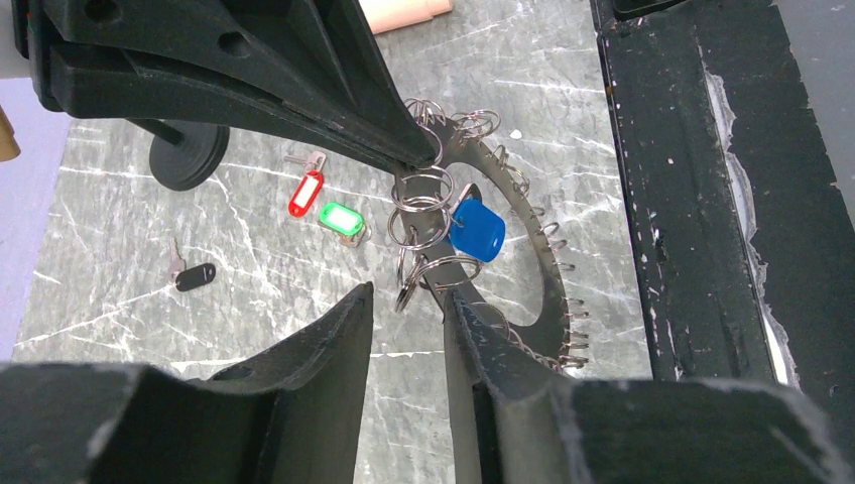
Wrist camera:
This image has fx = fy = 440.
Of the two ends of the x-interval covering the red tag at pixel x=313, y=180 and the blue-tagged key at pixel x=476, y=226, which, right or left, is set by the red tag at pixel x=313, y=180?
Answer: Left
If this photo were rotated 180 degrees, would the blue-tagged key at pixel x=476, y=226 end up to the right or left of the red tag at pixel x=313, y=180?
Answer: Left
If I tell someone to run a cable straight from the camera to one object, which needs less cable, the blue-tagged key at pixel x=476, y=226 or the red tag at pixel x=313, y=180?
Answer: The blue-tagged key
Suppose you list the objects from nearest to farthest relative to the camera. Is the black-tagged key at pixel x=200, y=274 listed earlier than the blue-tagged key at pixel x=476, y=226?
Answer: No
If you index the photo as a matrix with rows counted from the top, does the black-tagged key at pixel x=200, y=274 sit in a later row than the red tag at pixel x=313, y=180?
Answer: Yes
